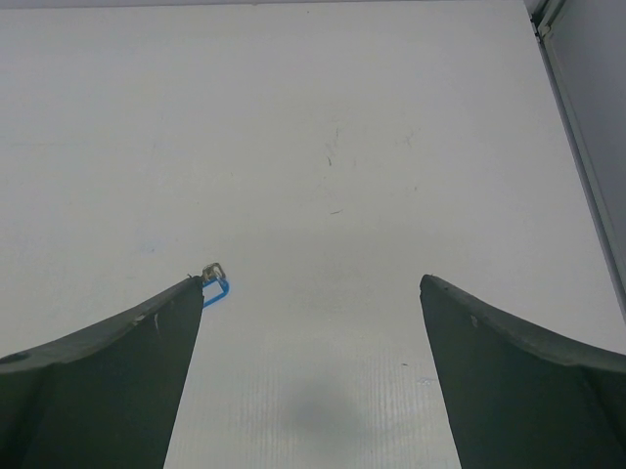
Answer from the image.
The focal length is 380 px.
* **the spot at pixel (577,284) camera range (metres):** 0.391
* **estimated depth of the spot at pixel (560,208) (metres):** 0.425
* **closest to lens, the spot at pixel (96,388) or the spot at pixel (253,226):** spot at pixel (96,388)
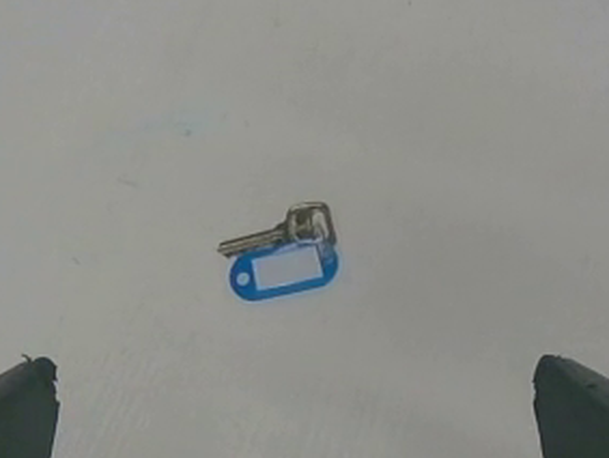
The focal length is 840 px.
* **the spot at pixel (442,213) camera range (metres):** 0.374
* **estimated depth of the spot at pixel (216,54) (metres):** 0.414
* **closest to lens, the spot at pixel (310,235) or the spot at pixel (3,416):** spot at pixel (3,416)
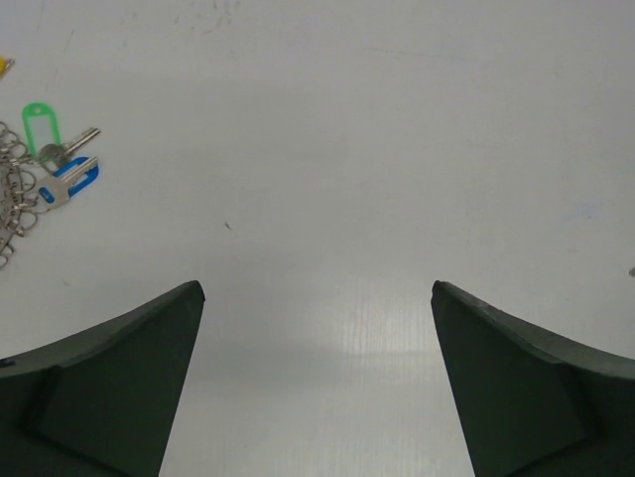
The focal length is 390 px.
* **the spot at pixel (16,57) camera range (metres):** 0.321
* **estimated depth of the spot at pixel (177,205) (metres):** 0.314
